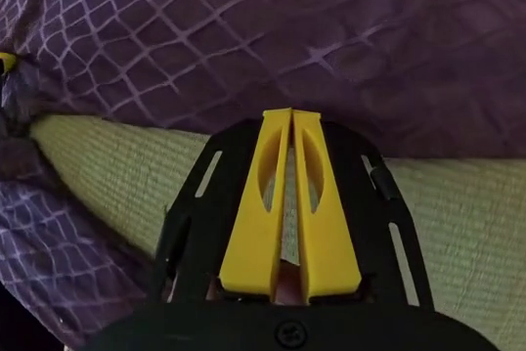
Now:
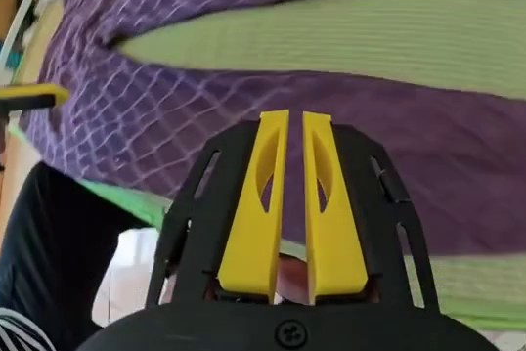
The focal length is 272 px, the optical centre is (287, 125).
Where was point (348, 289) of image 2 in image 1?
on the gripper
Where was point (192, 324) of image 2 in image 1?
on the gripper
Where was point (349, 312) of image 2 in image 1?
on the gripper
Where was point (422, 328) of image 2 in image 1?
on the gripper
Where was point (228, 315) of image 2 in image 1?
on the gripper
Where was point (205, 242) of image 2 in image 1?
on the gripper
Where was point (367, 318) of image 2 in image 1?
on the gripper
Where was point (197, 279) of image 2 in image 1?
on the gripper
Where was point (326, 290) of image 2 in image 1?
on the gripper
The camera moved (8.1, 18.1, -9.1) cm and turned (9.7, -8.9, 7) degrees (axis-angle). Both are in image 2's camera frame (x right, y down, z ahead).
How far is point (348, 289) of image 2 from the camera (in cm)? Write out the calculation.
In image 1: it moves with the camera, so can't triangulate
Depth ≈ 5.9 cm
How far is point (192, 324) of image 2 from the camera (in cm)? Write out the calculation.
In image 1: it moves with the camera, so can't triangulate
Depth ≈ 4.5 cm
